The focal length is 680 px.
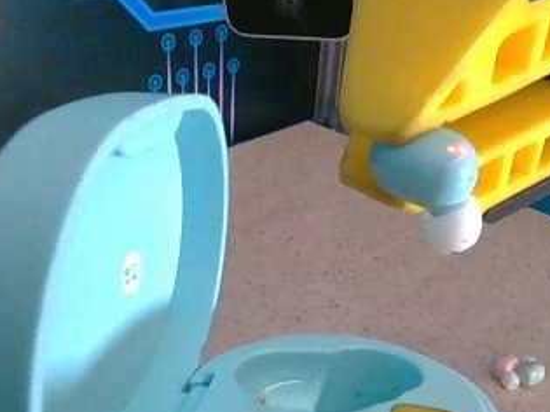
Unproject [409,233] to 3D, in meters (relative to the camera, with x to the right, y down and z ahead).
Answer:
(0.129, 0.026, 0.645)

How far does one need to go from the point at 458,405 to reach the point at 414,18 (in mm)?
70

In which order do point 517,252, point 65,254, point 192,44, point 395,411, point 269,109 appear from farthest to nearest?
1. point 269,109
2. point 192,44
3. point 517,252
4. point 395,411
5. point 65,254

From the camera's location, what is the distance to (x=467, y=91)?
122 mm

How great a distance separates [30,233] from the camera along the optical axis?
1.87 inches

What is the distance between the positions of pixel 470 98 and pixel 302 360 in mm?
61

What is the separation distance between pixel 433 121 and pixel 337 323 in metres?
0.406

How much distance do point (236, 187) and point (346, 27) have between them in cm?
50.1

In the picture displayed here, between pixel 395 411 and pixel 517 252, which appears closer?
pixel 395 411

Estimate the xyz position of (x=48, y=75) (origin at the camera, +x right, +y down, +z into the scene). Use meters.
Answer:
(-0.203, -0.116, 0.630)

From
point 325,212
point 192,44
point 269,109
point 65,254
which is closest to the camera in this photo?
point 65,254

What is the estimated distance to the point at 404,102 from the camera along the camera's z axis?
0.120m

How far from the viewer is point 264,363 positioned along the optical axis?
0.091m

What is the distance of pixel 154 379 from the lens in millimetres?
88

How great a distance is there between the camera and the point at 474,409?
8.0cm

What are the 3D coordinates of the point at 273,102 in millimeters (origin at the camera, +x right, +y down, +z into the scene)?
(-1, -130, 865)

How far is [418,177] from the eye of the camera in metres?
0.122

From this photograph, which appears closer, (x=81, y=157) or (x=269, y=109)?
(x=81, y=157)

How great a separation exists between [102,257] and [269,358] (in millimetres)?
29

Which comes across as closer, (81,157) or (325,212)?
(81,157)

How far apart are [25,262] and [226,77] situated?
0.759 m

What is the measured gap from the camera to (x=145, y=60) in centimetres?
70.2

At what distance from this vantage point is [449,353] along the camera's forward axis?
48.8 cm
